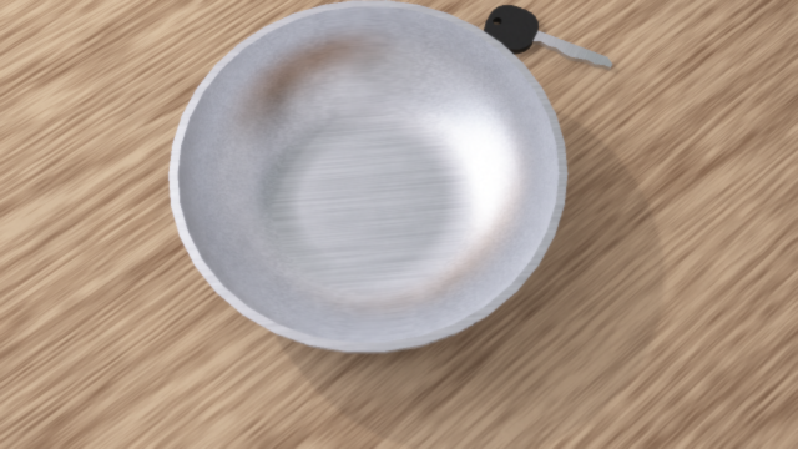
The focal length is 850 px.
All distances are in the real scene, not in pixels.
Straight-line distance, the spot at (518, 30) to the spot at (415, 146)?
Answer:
7.1 centimetres
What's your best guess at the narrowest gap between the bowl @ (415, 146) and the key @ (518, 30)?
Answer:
3.1 centimetres
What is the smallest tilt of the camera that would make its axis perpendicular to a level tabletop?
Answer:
24°
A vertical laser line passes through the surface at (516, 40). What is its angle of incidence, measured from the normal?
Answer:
0°
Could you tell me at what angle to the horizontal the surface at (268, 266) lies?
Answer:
33°
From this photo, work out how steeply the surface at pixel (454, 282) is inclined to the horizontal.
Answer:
32°
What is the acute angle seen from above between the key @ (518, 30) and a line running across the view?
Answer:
26°
